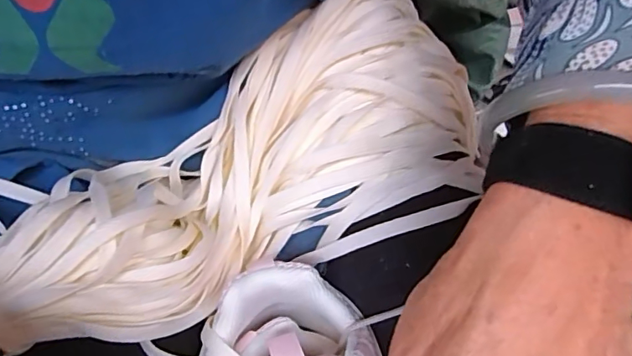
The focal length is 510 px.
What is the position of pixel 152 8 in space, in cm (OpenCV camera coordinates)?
(-6.8, -6.9, 21.3)

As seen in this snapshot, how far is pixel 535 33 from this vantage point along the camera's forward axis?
0.184 m

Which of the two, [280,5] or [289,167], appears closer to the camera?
[280,5]

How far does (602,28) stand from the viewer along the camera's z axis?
0.531 ft

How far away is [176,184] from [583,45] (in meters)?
0.224

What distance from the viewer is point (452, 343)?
0.153 meters

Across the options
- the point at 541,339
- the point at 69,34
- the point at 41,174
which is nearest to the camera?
the point at 541,339

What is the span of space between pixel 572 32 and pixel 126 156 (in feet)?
0.779

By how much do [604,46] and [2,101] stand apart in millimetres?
263

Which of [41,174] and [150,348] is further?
[41,174]

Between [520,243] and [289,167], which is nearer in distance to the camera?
[520,243]

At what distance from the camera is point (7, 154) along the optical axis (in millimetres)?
274

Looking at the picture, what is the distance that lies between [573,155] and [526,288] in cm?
4.0

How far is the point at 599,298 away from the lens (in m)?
0.150

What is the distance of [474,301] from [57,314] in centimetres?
18.3

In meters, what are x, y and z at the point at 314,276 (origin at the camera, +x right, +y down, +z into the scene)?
(-0.001, 0.052, 0.266)

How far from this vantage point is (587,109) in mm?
155

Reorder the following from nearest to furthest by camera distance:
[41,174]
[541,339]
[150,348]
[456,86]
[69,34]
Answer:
[541,339], [69,34], [150,348], [41,174], [456,86]

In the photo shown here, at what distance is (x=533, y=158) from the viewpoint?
155 mm

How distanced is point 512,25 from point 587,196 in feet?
2.154

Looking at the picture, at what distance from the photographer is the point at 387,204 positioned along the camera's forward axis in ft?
0.908

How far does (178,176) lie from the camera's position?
12.04 inches

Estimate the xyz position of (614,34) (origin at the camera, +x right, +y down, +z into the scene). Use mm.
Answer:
(87, -41, 158)
